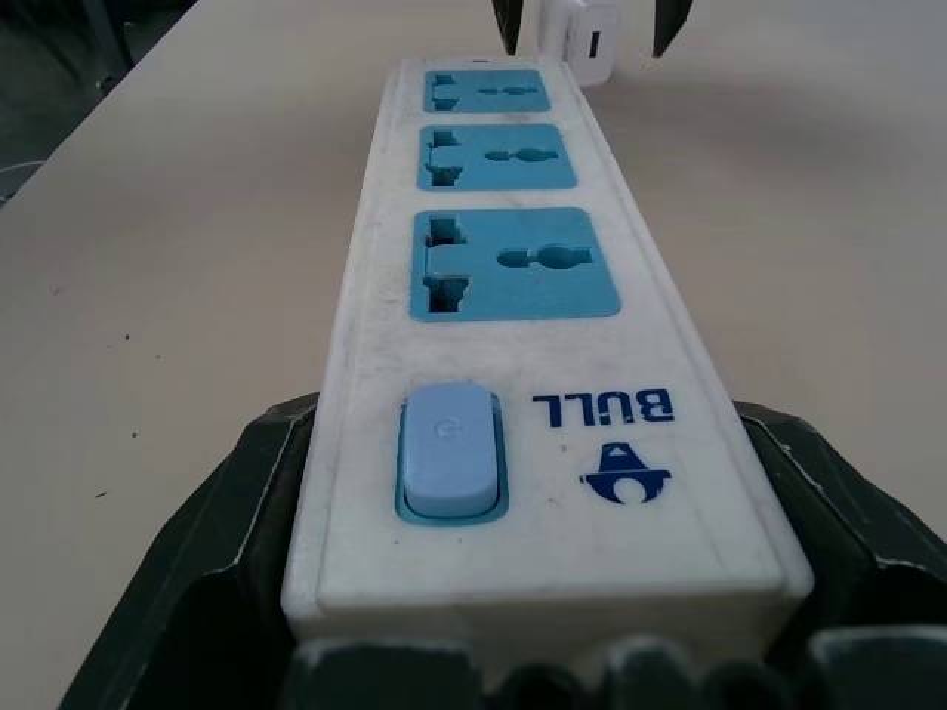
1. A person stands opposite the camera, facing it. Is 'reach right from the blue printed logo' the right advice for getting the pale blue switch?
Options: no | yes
yes
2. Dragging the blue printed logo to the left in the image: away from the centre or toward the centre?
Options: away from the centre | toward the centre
toward the centre
